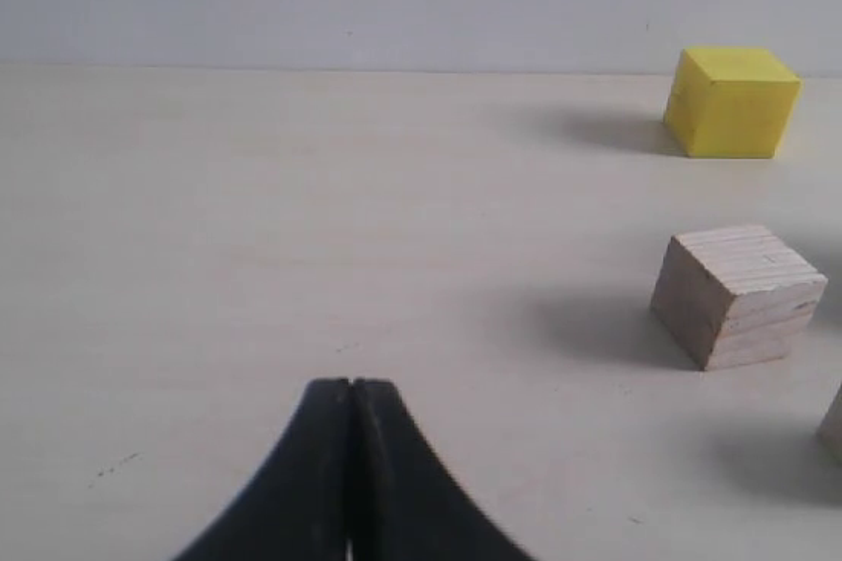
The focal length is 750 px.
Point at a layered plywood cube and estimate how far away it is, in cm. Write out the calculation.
Pixel: (738, 295)
Opposite edges: (669, 245), (792, 345)
Size in the image = √((792 - 669)² + (345 - 245)²) = 159 px
Real size ≈ 7.5 cm
Distance from the camera = focal length × real size / size in the image = 750 × 7.5 / 159 = 35.4 cm
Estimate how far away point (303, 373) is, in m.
0.366
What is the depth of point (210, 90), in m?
0.630
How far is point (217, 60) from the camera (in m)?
0.665
